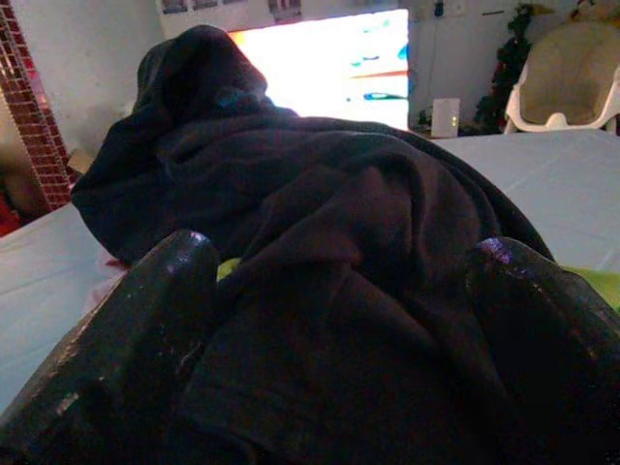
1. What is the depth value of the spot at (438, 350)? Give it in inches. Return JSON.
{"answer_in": 4.3}
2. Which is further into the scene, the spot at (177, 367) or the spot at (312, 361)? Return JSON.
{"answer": "spot at (312, 361)"}
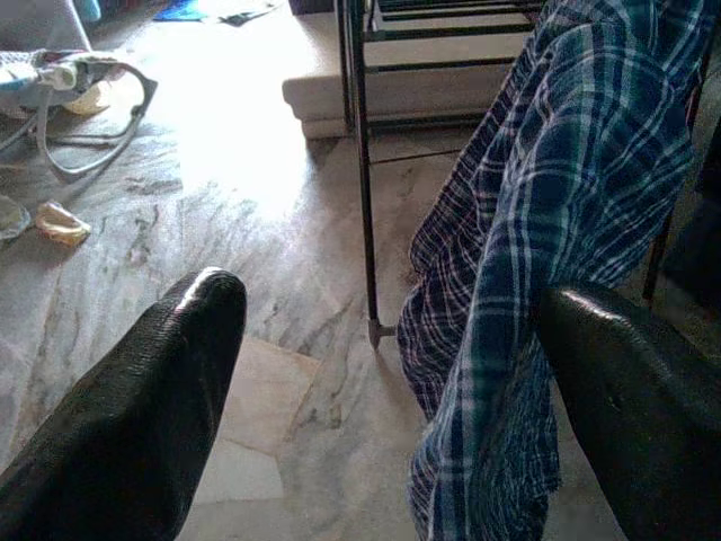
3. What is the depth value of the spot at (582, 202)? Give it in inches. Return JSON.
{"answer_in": 4.1}
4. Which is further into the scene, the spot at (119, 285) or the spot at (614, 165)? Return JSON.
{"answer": "spot at (119, 285)"}
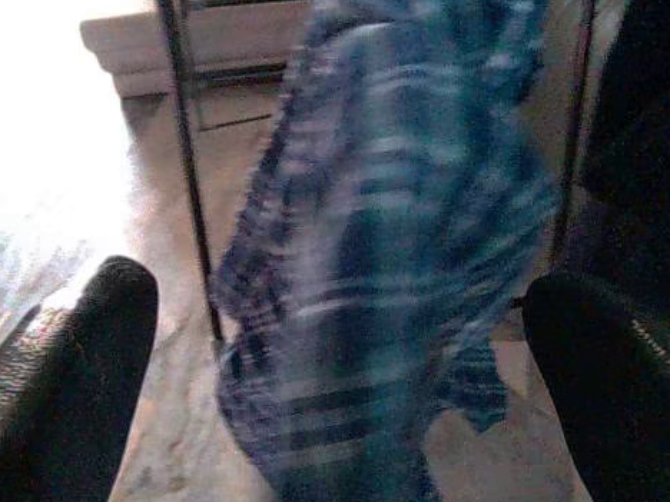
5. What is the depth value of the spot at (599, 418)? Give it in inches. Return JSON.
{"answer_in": 3.2}
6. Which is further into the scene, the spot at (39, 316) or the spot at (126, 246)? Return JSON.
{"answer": "spot at (126, 246)"}
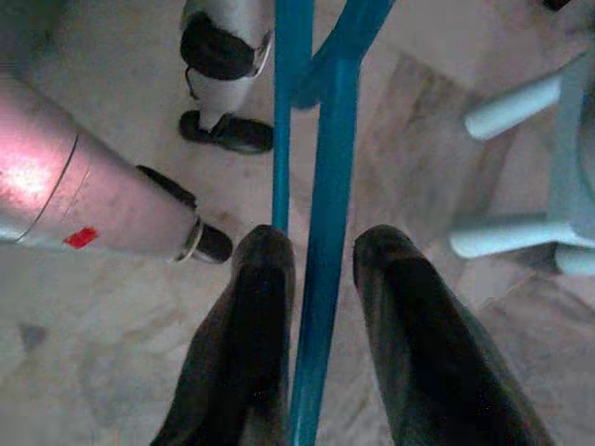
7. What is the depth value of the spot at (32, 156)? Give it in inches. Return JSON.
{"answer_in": 7.0}
